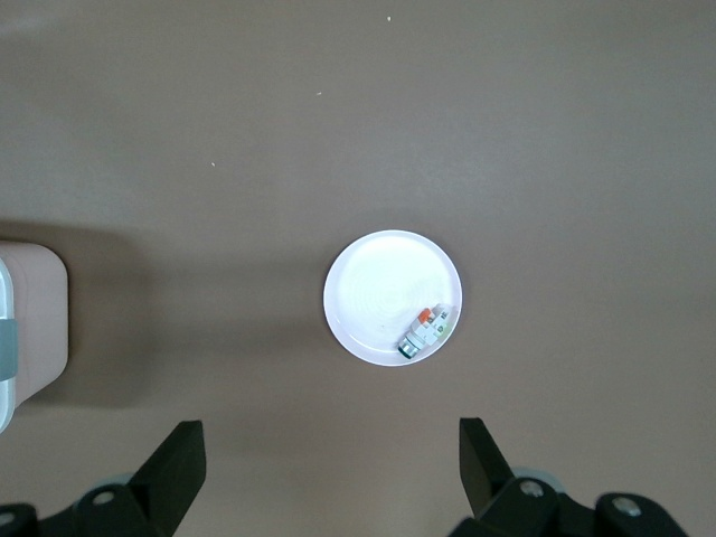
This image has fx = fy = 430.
The lateral offset of the small white plate @ (392, 274) from the gripper fingertips is 5.7cm to the right.
In the end effector frame, the vertical misalignment between the approach axis and the small white plate @ (392, 274) is 0.5cm up.
To be level with the small white plate @ (392, 274), the gripper must still advance 42.5cm.
